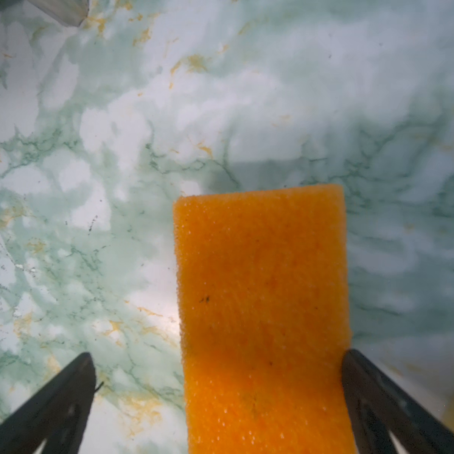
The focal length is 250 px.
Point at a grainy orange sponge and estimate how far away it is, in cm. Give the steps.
Location: (262, 294)
Edge pixels: (180, 326), (348, 319)
Apparent span = √((348 - 180)² + (326 - 319)²) = 168 px
Actual span ≈ 6.0 cm
Distance from the camera = focal length · actual span / apparent span = 250 · 6.0 / 168 = 8.9 cm
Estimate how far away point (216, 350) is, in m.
0.094
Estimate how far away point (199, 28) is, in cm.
12.8
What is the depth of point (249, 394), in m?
0.092
